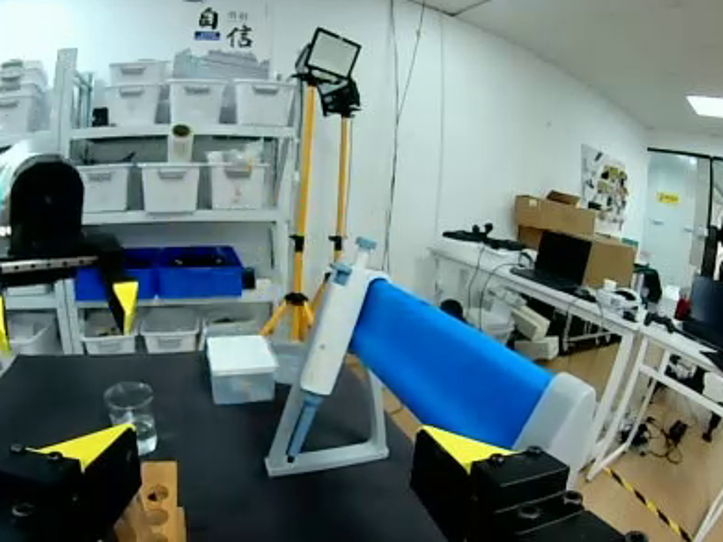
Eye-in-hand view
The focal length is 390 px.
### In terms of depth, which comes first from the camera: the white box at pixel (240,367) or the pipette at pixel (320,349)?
The pipette.

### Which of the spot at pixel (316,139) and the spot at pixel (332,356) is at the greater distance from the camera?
The spot at pixel (316,139).

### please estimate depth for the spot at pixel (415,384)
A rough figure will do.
~255 mm.

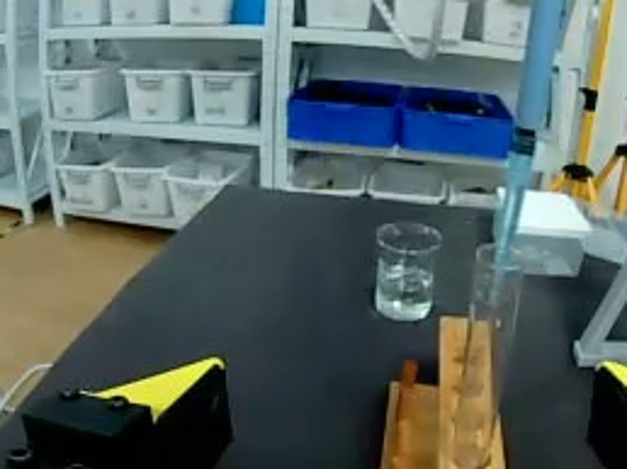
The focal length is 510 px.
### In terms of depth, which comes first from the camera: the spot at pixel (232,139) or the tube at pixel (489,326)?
The tube at pixel (489,326).

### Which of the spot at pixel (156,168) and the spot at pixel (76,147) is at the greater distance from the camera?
The spot at pixel (76,147).

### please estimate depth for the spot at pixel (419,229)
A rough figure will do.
~520 mm.

